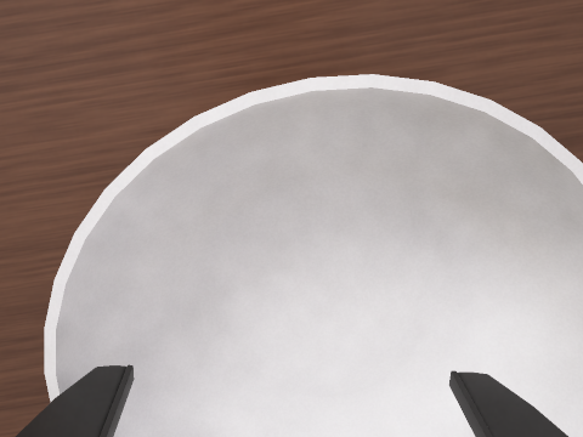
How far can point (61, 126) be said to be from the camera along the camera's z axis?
6.85 inches

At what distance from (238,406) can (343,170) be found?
0.091 meters

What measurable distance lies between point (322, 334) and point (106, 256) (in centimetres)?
7.8

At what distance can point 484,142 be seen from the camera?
157 mm

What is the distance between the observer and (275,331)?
7.75 inches

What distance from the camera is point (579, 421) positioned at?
18.0 cm

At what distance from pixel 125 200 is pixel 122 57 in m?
0.047

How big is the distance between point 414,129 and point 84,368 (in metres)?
0.116

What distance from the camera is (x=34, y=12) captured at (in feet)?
0.535

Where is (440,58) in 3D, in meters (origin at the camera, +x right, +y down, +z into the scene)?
(0.044, -0.047, 0.175)

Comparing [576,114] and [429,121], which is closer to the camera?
[429,121]

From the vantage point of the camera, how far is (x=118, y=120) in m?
0.175

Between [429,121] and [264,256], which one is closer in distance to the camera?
[429,121]

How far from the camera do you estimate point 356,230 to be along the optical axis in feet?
0.612

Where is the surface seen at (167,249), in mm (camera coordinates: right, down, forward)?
(-38, 9, 176)

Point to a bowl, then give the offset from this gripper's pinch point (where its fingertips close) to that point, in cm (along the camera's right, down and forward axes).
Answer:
(351, 271), offset (1.9, -2.6, 3.1)

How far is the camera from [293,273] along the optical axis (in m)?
0.190
